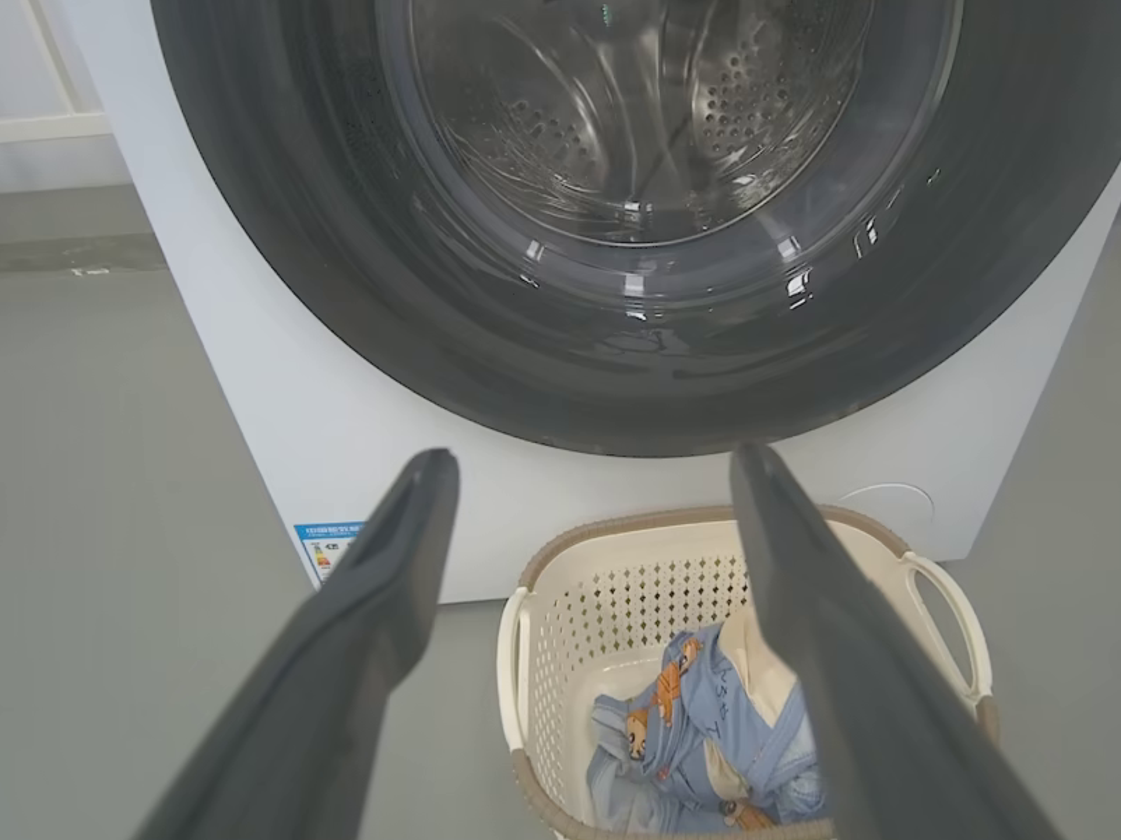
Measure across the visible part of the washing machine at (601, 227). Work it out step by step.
Physical size ≈ 57.3 cm
Edges: (154, 227), (1107, 227)
Size in pixels = 1107 − 154 = 953 px
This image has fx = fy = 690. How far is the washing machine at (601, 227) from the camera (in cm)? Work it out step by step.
Distance = focal length × physical size / size in pixels = 690 × 57.3 / 953 = 41.5 cm
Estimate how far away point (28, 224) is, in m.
1.027
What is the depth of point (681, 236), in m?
0.452
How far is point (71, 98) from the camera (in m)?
0.999
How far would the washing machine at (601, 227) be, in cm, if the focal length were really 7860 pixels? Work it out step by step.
Distance = focal length × physical size / size in pixels = 7860 × 57.3 / 953 = 472.6 cm
